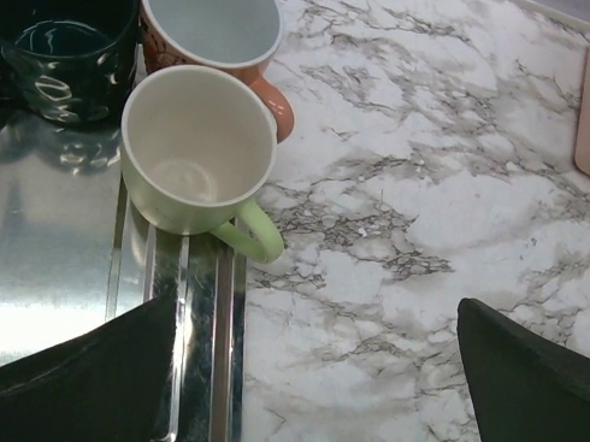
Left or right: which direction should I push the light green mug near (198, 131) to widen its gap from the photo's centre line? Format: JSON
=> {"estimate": "left"}
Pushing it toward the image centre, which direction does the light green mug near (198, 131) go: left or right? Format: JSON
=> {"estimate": "right"}
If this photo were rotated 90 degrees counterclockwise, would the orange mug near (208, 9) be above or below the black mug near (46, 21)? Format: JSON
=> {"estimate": "above"}
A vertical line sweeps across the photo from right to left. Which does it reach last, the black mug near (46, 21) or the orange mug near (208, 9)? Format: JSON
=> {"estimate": "the black mug"}
